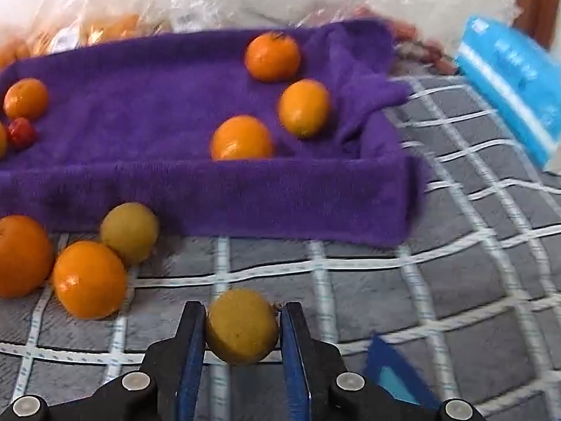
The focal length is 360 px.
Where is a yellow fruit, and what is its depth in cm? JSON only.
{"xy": [241, 327], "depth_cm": 10.8}
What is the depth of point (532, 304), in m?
0.124
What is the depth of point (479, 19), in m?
0.232
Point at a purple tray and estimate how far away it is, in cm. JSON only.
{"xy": [143, 186], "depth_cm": 15.7}
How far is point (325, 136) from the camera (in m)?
0.209
